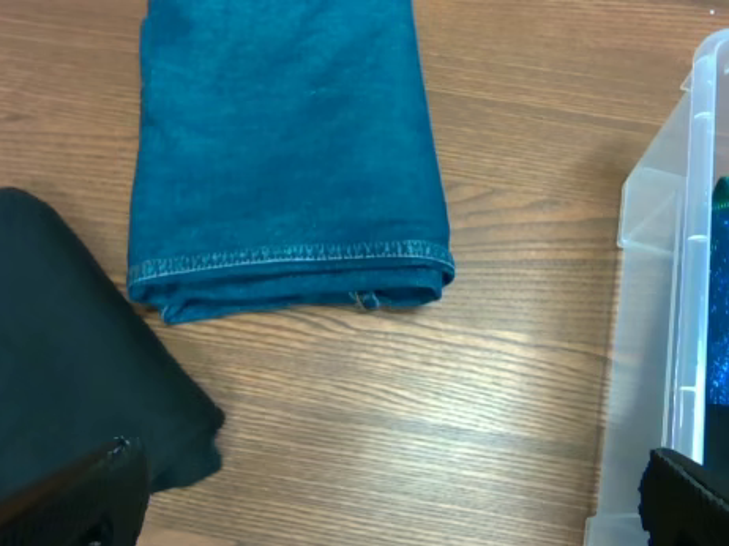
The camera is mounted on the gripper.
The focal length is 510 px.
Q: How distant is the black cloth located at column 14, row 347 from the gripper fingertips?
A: 31.5 cm
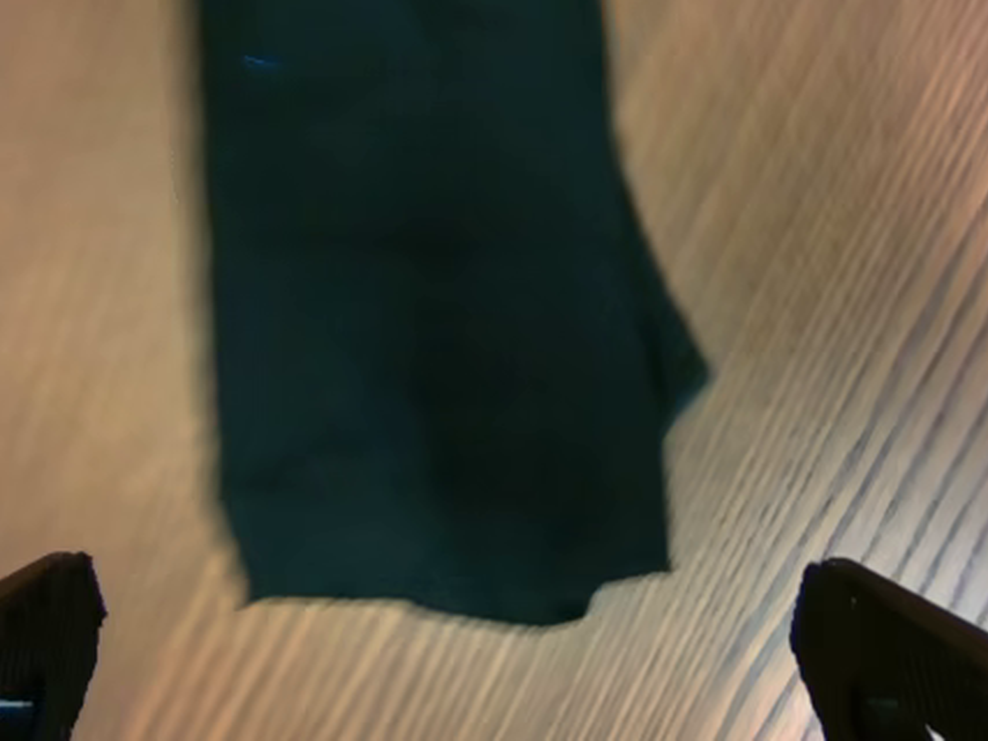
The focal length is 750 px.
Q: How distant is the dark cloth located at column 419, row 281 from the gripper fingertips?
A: 15.2 cm
